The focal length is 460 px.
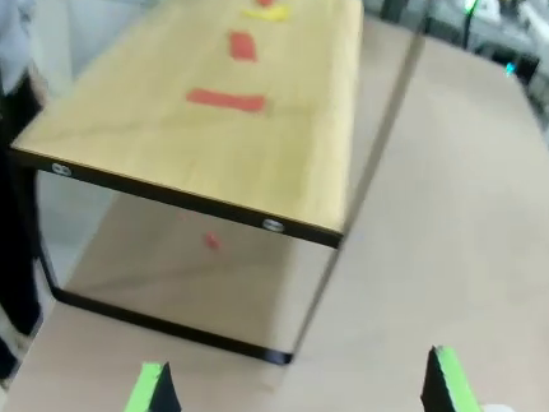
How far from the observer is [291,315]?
1.277ft

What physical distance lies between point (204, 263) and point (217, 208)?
6.80 inches

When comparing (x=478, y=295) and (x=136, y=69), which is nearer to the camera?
(x=136, y=69)

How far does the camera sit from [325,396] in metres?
0.34

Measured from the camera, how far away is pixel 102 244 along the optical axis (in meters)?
0.41

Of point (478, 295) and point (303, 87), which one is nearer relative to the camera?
point (303, 87)

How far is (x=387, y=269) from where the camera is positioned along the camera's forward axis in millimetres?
444

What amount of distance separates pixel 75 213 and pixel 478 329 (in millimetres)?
1457

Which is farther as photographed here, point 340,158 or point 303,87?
point 303,87

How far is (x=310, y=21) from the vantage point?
0.44 m

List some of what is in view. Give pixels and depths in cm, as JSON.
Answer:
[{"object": "shelf board", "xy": [136, 132], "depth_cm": 27.6}]

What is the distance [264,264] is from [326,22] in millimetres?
251

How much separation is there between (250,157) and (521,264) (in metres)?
0.38

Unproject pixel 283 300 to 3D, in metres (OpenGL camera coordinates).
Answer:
(0.008, -0.083, -0.399)

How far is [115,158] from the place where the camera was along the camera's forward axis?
256 millimetres

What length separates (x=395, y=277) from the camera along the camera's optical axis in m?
0.44

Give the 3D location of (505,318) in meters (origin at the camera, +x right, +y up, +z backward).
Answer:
(0.240, -0.112, -0.426)

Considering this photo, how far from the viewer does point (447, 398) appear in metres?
0.11
